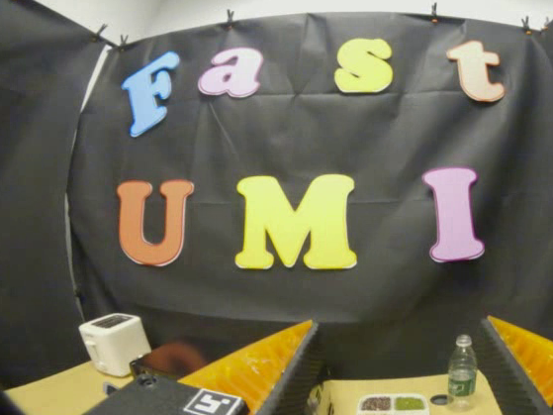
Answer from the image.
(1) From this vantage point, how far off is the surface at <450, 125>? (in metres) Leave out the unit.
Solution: 0.836
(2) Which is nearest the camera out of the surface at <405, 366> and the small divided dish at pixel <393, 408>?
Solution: small divided dish at pixel <393, 408>
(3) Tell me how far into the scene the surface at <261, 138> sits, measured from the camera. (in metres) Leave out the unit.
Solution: 0.997
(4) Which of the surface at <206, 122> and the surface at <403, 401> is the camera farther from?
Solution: surface at <206, 122>
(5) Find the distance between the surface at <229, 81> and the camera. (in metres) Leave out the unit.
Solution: 1.065
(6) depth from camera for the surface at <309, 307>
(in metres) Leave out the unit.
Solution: 0.866
